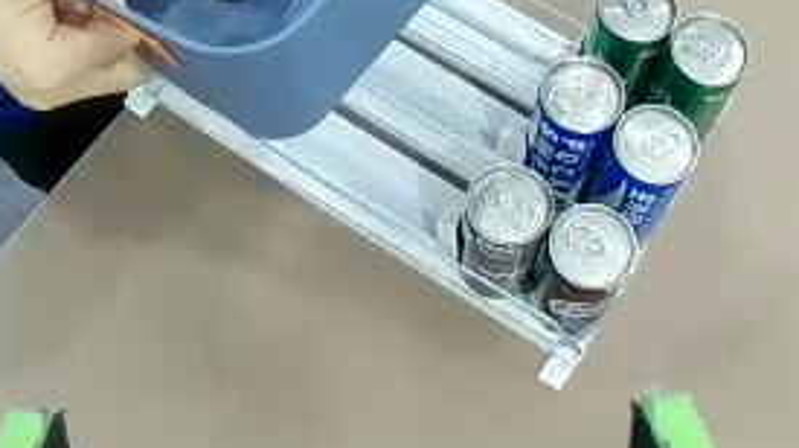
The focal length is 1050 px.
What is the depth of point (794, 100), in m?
0.762
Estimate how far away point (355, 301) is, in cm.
70.9
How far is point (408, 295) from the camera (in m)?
0.709
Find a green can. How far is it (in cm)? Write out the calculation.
Location: (707, 59)
Endpoints: (668, 50), (733, 89)
Span in the image = sqrt((733 - 668)^2 + (89 - 50)^2) = 76 px
Real span: about 4.7 cm
Distance = focal length * real span / span in the image = 1050 * 4.7 / 76 = 64.9 cm
